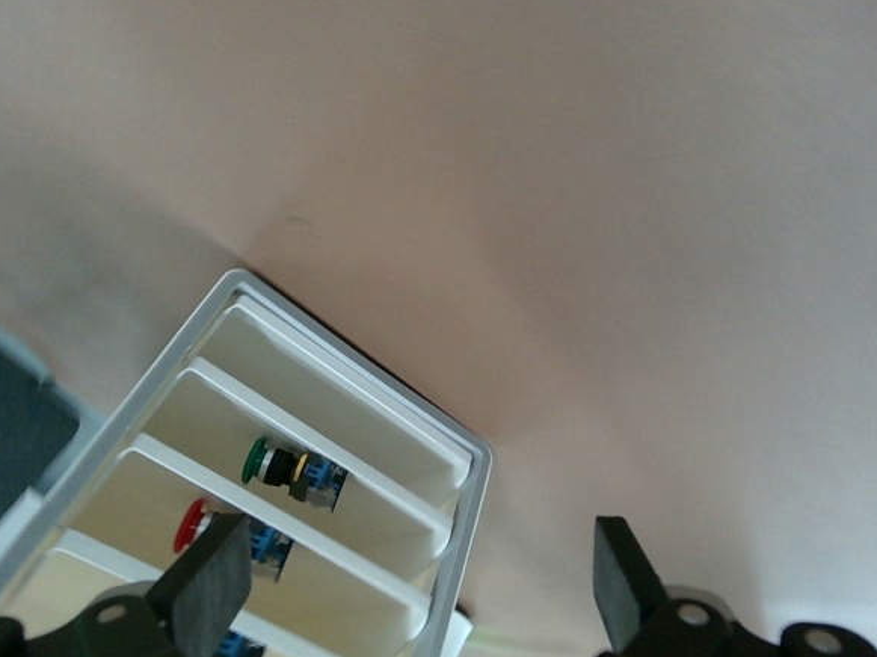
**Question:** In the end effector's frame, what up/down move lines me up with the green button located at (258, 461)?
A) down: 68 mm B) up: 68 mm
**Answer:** A

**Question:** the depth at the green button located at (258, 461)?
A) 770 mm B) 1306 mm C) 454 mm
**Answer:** C

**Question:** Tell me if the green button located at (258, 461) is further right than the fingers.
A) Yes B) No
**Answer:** B

